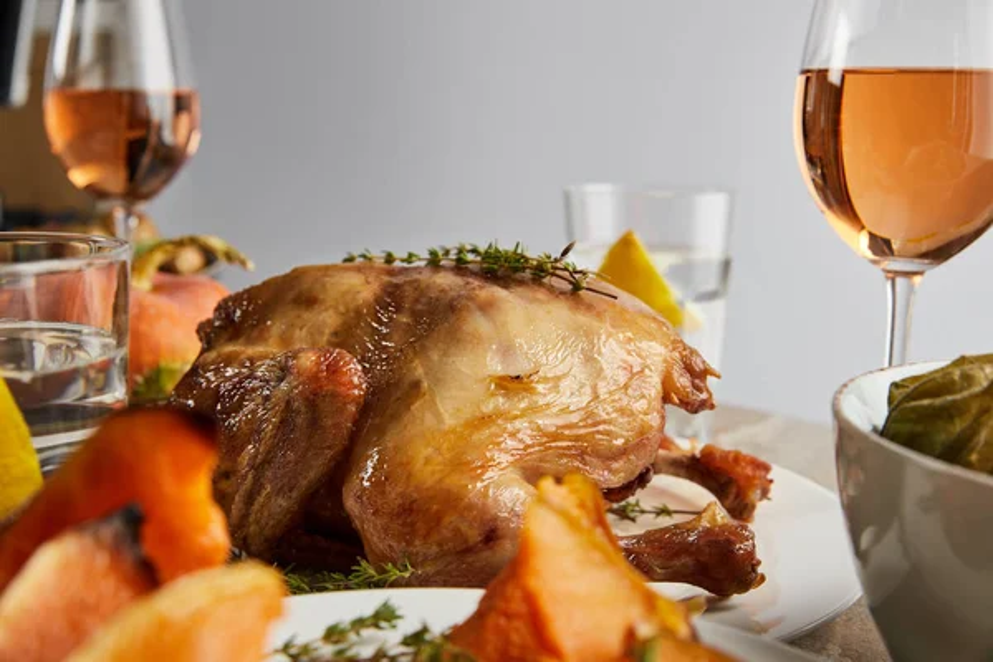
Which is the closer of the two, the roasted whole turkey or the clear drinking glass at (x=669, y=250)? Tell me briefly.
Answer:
Should be the roasted whole turkey.
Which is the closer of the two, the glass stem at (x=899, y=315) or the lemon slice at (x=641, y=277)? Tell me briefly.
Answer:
Should be the glass stem.
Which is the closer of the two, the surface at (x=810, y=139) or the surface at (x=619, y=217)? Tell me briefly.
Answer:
Should be the surface at (x=810, y=139).
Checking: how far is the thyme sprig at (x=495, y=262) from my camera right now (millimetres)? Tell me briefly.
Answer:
Somewhere near 752 millimeters.
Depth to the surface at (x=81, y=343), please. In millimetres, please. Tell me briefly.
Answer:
The surface at (x=81, y=343) sits about 671 millimeters away.
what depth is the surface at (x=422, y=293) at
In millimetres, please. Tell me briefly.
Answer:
Maybe 728 millimeters.
